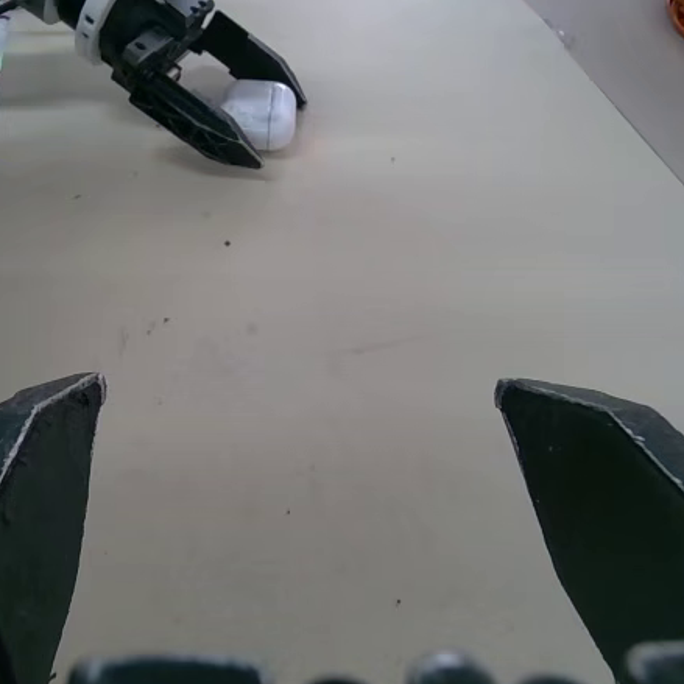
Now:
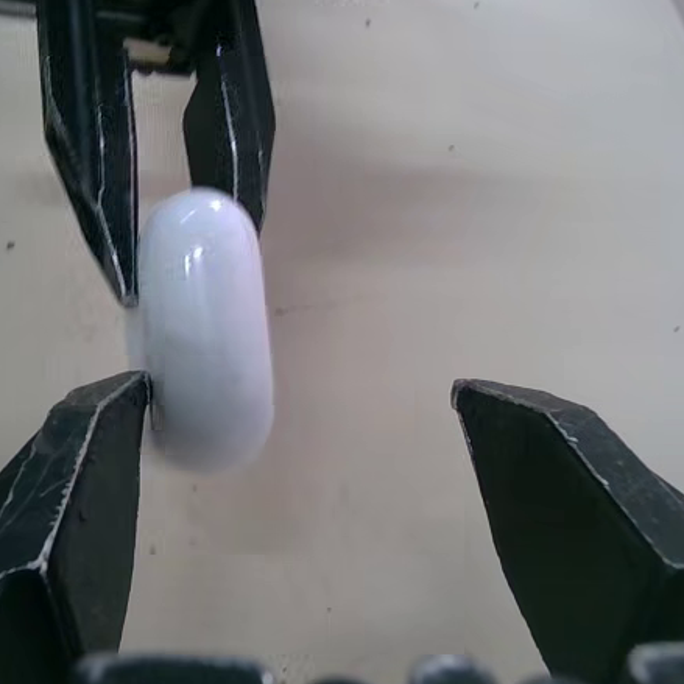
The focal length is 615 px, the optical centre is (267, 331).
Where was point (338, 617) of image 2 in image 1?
[435, 532]
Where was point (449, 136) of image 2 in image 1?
[468, 219]
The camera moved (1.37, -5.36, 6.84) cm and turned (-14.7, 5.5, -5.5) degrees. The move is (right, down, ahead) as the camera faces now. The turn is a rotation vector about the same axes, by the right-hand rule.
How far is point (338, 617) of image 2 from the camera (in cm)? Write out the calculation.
In image 1: (435, 532)
Lens distortion: small
Corrected for the turn = (435, 532) rotated by (14.7, -5.5, 5.5) degrees = (355, 377)
Shift in y = 377 − 617 = -240 px
Pixels from centre = 377 − 331 = 46 px
Depth = (focal length × move down − pixels from centre × move ahead) / shift = (615 × (-5.36) − 46 × 6.84) / (-240) = (-3296.4 − 314.64) / (-240) = -3611.04 / (-240) = 15.0 cm
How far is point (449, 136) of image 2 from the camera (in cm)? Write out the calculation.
In image 1: (468, 219)
Lens distortion: small
Corrected for the turn = (468, 219) rotated by (14.7, -5.5, 5.5) degrees = (435, 69)
Shift in y = 69 − 136 = -67 px
Pixels from centre = 69 − 331 = -262 px
Depth = (focal length × move down − pixels from centre × move ahead) / shift = (615 × (-5.36) − (-262) × 6.84) / (-67) = (-3296.4 − (-1792.08)) / (-67) = -1504.32 / (-67) = 22.5 cm
